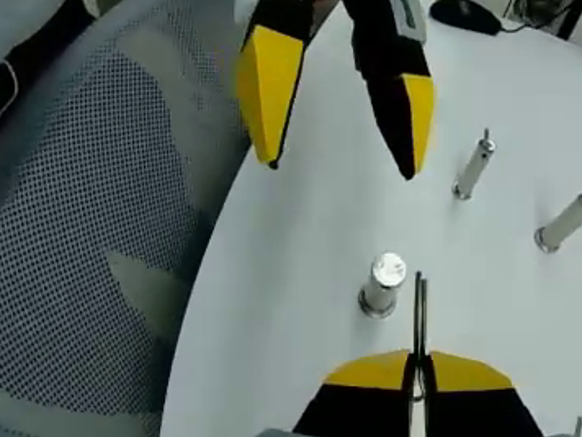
Of pixel x=523, y=4 and pixel x=157, y=223, the one with the larger depth is pixel x=523, y=4.
From the viewpoint of this photo, pixel x=295, y=341 is 230 mm away.
As the crow flies, pixel x=157, y=223 to pixel x=144, y=279 is 46 mm.
The depth of pixel x=393, y=274 is 185 mm.
Between pixel x=144, y=279 and pixel x=290, y=148, the greater distance from the camera belongs to pixel x=290, y=148.
